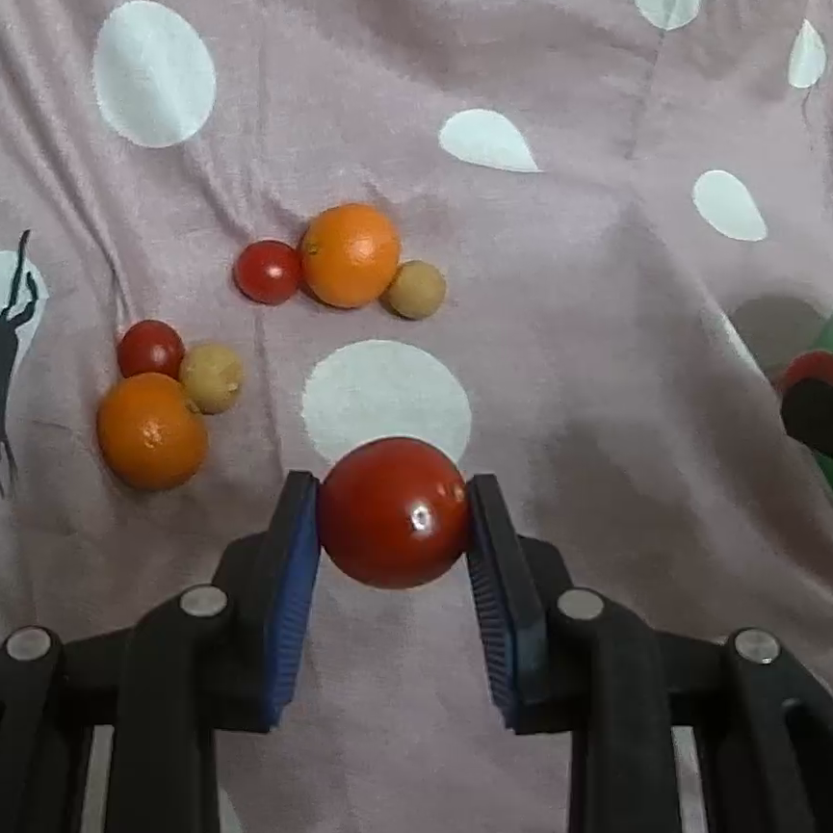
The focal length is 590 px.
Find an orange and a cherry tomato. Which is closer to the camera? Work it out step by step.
Orange: at (351, 246), depth ≈ 24.5 cm
Cherry tomato: at (394, 503), depth ≈ 10.6 cm
Comparison: 10.6 < 24.5
Answer: cherry tomato
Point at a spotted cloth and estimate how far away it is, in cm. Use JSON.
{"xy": [78, 7], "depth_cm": 21.1}
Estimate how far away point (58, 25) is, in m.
0.21
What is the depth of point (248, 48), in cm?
26.1
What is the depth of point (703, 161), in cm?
39.0
